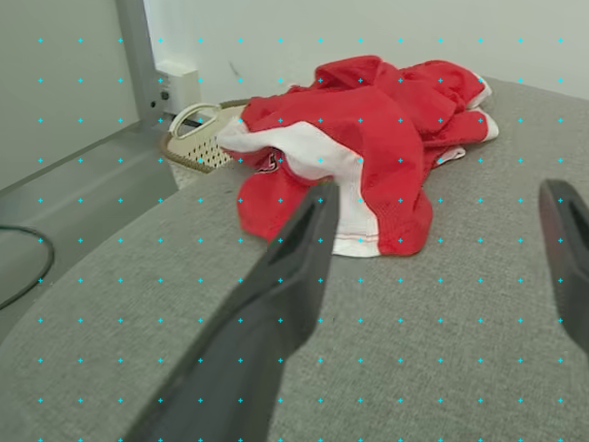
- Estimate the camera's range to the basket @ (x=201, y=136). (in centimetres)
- Around 90.1 centimeters
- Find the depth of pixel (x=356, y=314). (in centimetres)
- Around 26.4 centimeters
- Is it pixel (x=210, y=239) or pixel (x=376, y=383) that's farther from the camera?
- Pixel (x=210, y=239)
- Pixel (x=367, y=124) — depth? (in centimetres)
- Around 30.1 centimeters
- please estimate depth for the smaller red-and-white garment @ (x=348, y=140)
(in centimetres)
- Around 30.3 centimeters
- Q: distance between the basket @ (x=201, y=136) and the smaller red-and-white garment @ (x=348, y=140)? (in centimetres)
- Around 63.4 centimeters
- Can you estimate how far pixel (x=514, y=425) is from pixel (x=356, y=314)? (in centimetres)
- Around 9.1 centimeters
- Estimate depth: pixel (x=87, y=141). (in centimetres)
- Around 93.8 centimeters
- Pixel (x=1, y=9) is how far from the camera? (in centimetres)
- Around 75.5 centimeters
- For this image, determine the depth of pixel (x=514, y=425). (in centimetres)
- Around 20.8 centimeters
